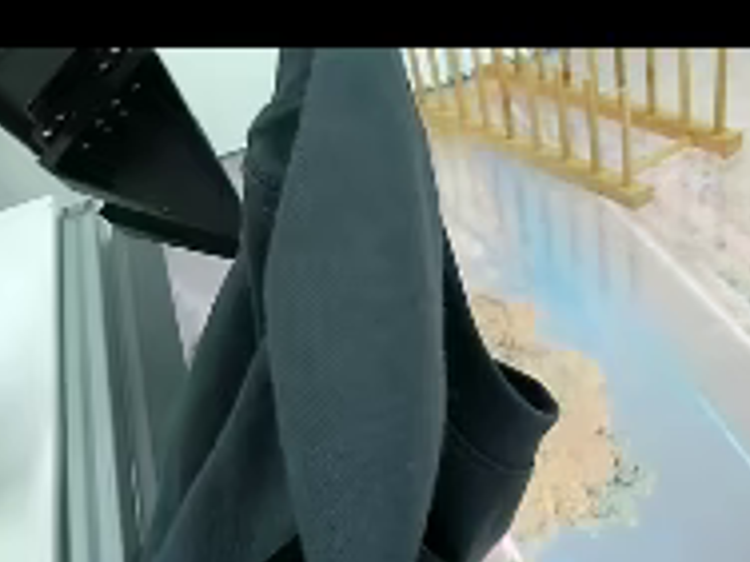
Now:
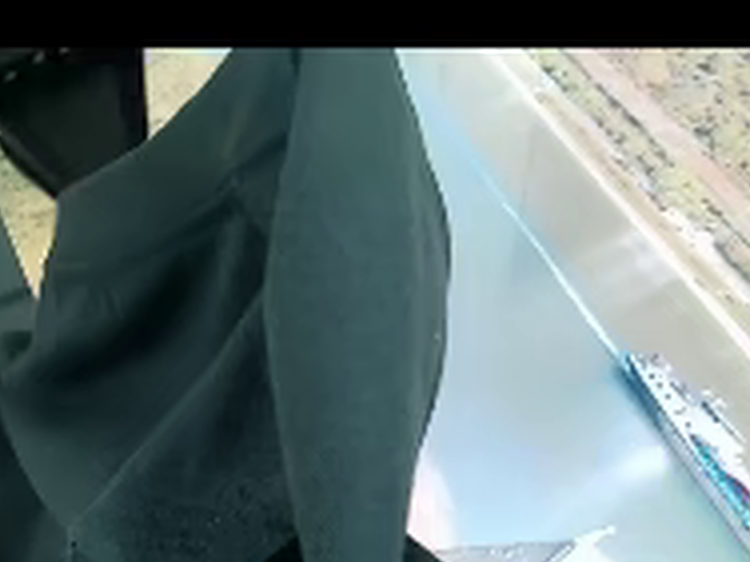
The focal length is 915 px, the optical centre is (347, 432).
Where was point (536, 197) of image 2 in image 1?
[736, 423]
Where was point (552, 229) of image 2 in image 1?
out of view
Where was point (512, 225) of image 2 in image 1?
[707, 451]
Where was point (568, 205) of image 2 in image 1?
out of view
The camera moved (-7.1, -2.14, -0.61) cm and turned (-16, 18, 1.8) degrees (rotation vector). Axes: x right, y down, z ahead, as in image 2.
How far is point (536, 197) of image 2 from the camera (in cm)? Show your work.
Same point in image 1: (736, 423)
Lens distortion: small
Corrected for the turn = (736, 423) rotated by (16, -18, -1.8) degrees = (431, 161)
Disparity in x = 431 - 536 = -105 px
Pixels from centre = 431 - 347 = 84 px
Depth = (focal length * move right - pixels from centre * move ahead) / disparity = (915 * (-7.1) - 84 * (-0.61)) / (-105) = (-6496.5 - (-51.24)) / (-105) = -6445.26 / (-105) = 61.4 cm
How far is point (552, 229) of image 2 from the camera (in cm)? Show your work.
Same point in image 1: out of view, so can't triangulate
Depth by eye ~ 59.2 cm
